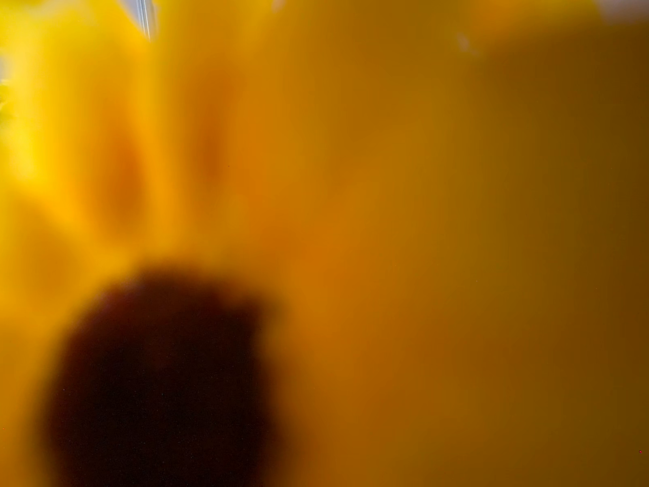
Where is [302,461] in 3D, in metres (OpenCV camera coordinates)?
(-0.005, 0.041, 0.055)

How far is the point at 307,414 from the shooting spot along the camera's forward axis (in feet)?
0.140

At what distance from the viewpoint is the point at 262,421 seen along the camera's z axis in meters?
0.043

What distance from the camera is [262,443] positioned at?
56 millimetres

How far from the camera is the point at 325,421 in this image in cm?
4.2

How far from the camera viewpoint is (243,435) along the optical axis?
44 millimetres

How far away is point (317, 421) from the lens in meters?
0.043

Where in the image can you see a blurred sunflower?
(164,380)

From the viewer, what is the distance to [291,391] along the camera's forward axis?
44mm

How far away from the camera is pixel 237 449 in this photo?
56mm
